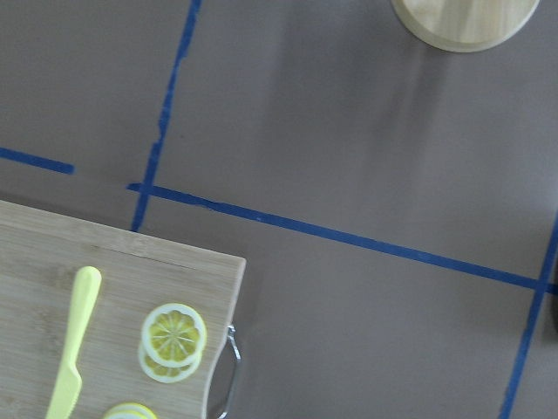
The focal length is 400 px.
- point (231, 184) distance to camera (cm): 39
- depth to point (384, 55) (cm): 39
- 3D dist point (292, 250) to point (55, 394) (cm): 26
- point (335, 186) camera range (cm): 39
